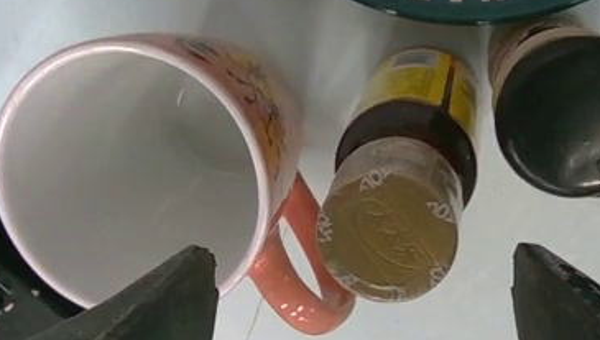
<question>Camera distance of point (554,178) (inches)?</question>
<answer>6.8in</answer>
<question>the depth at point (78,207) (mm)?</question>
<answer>235mm</answer>
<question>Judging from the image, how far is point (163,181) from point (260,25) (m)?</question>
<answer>0.073m</answer>
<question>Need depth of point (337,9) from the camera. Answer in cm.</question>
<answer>27.7cm</answer>
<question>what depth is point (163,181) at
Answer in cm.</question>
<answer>27.5cm</answer>
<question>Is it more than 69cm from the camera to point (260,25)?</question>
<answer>no</answer>
